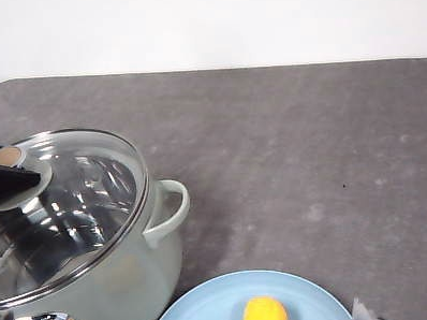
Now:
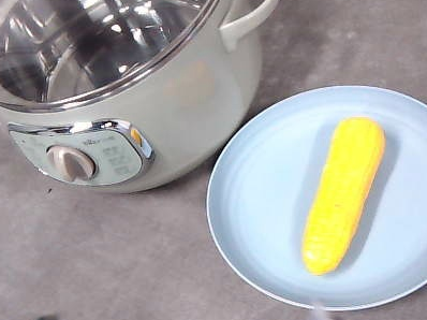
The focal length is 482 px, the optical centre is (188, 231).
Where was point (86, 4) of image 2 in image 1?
[25, 210]
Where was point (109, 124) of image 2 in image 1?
[49, 317]
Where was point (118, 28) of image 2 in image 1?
[55, 228]
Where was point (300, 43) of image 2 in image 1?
[211, 235]
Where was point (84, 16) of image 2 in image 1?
[23, 220]
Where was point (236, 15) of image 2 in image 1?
[156, 222]
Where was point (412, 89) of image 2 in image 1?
[304, 270]
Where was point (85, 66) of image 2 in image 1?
[25, 262]
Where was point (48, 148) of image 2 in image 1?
out of view
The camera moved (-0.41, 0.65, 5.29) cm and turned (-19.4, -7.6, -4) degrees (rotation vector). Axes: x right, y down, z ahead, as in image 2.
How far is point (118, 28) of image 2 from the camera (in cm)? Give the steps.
In image 1: (55, 228)
Lens distortion: small
With the camera's turn undone = (55, 228) rotated by (19.4, 7.6, 4) degrees = (122, 53)
Shift in y = 53 - 28 = 25 px
Pixels from centre = 53 - 231 = -178 px
Depth = (focal length * move down - pixels from centre * move ahead) / shift = (482 * 0.65 - (-178) * 5.29) / 25 = (313.3 - (-941.62)) / 25 = 1254.92 / 25 = 50.2 cm
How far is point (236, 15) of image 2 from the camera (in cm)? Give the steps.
In image 1: (156, 222)
Lens distortion: small
With the camera's turn undone = (156, 222) rotated by (19.4, 7.6, 4) degrees = (227, 51)
Shift in y = 51 - 15 = 36 px
Pixels from centre = 51 - 231 = -180 px
Depth = (focal length * move down - pixels from centre * move ahead) / shift = (482 * 0.65 - (-180) * 5.29) / 36 = (313.3 - (-952.2)) / 36 = 1265.5 / 36 = 35.2 cm
